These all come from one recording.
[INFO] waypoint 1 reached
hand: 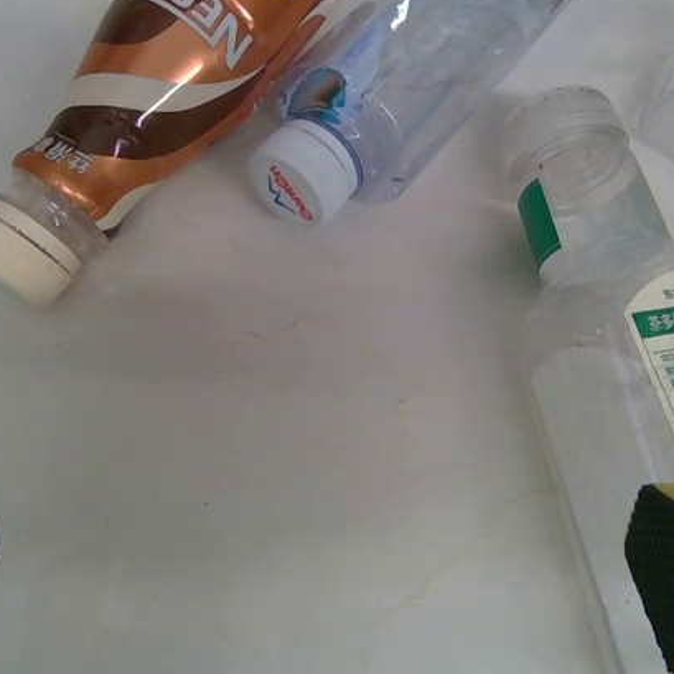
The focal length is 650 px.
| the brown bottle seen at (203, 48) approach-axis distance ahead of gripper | 129 mm |
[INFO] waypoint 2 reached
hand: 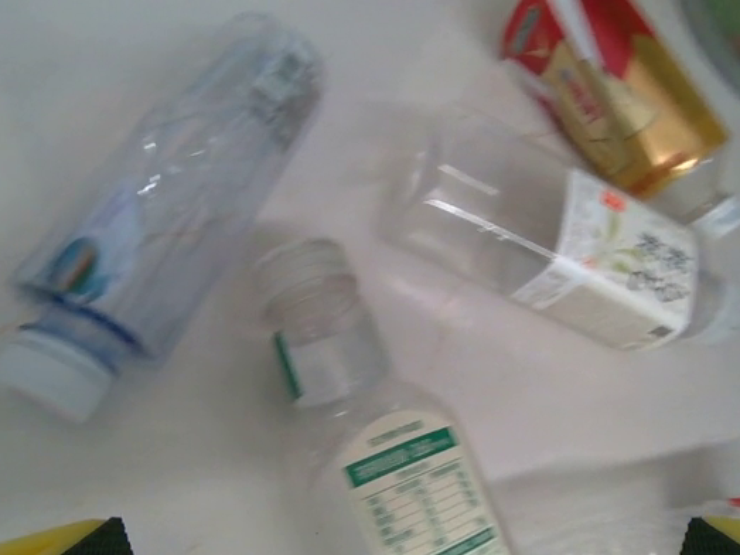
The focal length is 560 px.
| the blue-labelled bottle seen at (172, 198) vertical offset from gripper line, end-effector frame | Up: 31 mm |
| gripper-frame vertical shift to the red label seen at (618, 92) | Up: 62 mm |
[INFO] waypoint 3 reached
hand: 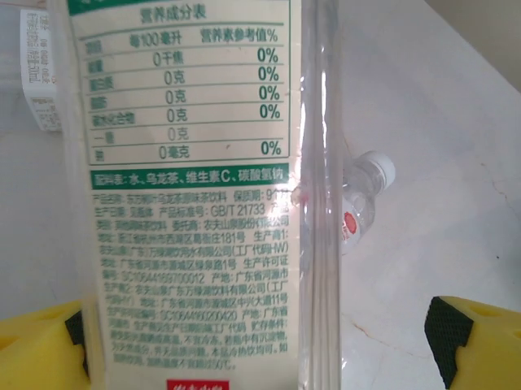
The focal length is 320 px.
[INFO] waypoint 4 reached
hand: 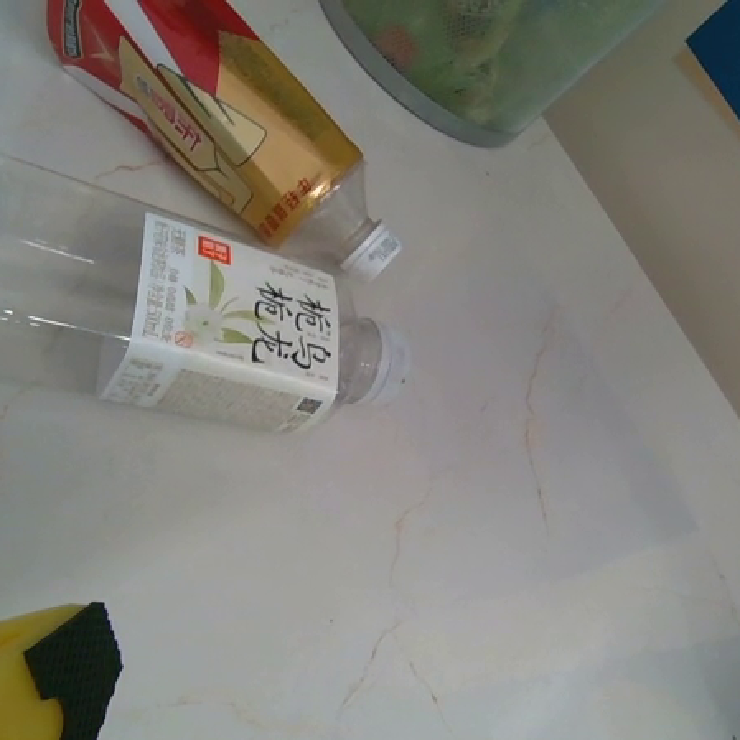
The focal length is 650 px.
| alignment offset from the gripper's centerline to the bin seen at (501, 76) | Right: 53 mm, up: 77 mm |
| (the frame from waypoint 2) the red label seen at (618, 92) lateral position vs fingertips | Right: 122 mm |
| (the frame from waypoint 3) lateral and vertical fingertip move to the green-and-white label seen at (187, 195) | Left: 15 mm, up: 47 mm |
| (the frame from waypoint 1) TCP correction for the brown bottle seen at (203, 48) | Left: 29 mm, up: 50 mm |
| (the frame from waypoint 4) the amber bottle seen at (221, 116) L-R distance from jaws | Left: 89 mm |
